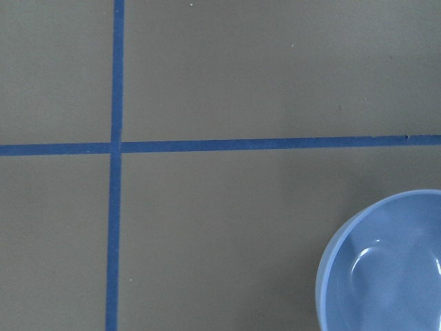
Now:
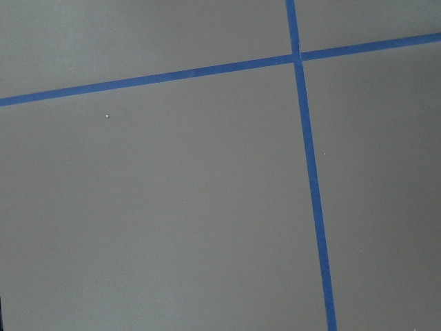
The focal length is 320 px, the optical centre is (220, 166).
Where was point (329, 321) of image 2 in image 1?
out of view
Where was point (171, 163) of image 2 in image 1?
out of view
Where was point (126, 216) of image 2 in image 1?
out of view
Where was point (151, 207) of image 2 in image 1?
out of view
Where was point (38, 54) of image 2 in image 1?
out of view
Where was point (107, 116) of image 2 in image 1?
out of view
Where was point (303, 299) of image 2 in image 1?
out of view
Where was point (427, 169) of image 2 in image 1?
[269, 305]
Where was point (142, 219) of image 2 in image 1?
out of view
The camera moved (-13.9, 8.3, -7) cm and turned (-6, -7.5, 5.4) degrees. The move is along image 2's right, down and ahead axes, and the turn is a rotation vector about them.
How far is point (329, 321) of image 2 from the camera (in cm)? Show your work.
In image 1: out of view, so can't triangulate
Depth ≈ 36.1 cm
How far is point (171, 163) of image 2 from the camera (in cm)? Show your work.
In image 1: out of view, so can't triangulate
Depth ≈ 38.1 cm
